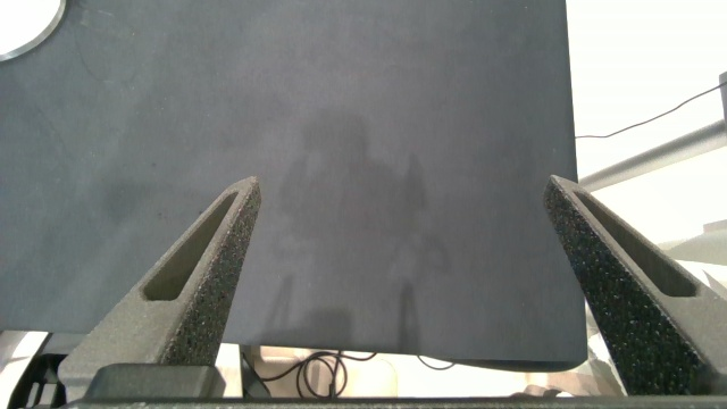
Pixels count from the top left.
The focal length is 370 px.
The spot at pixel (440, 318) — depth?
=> Approximately 33.1 centimetres.
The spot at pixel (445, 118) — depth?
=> Approximately 37.9 centimetres.
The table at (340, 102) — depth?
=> Approximately 36.3 centimetres.
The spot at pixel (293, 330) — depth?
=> Approximately 30.8 centimetres.
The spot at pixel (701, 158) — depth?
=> Approximately 66.9 centimetres.
